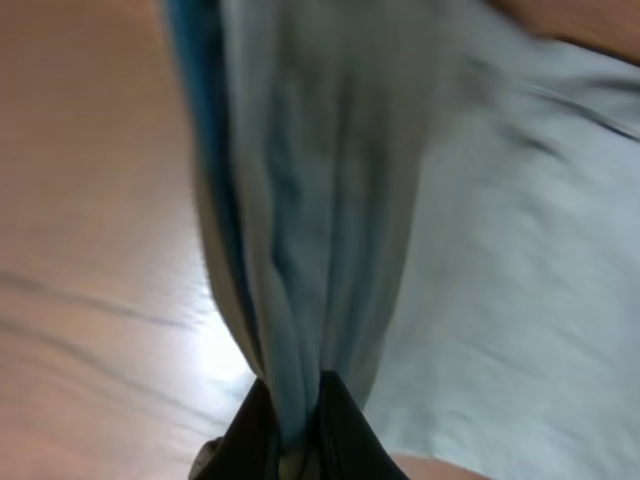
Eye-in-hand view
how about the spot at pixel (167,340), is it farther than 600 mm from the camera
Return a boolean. False
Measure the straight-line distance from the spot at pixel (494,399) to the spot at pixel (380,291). About 127 mm.
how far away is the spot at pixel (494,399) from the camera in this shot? About 338 mm.
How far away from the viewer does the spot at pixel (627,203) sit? About 300 mm.
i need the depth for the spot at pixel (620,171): About 295 mm.
